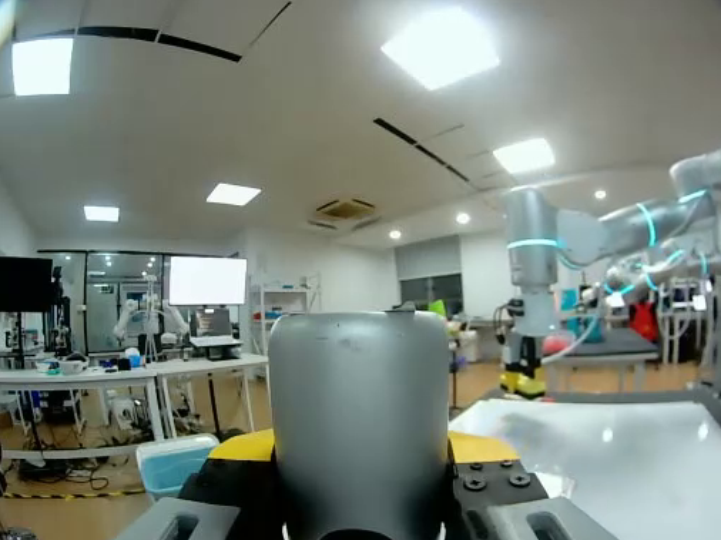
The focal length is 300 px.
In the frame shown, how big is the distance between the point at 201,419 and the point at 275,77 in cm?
293.0

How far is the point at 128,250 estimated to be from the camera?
441.9 cm

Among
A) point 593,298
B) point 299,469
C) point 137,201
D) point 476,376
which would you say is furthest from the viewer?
point 476,376

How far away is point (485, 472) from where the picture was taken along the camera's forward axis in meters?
0.06

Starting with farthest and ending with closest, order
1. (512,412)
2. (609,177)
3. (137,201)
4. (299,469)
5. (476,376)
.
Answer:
(476,376) → (137,201) → (609,177) → (512,412) → (299,469)

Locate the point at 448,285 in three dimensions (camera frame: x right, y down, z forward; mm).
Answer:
(1668, 281, 5586)

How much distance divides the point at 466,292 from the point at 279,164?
4.04m

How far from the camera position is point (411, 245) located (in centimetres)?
612.4

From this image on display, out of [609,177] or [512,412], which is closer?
[512,412]

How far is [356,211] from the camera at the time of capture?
181.65 inches

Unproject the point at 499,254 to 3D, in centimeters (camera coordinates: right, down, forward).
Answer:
(250.4, -33.0, 506.7)

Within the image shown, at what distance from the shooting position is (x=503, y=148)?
271.1cm

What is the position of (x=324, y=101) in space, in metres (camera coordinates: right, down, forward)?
(-0.293, -1.354, 2.137)

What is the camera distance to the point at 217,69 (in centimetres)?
157.1

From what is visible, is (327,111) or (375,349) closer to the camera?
(375,349)

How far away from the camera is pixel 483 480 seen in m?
0.06

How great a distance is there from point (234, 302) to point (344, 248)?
3.95 metres

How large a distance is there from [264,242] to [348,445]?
17.131 ft

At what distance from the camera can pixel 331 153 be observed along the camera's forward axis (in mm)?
2939

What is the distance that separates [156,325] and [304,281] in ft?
10.40

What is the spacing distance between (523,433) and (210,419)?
10.604 feet

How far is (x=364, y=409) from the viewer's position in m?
0.07

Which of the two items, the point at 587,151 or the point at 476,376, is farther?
the point at 476,376
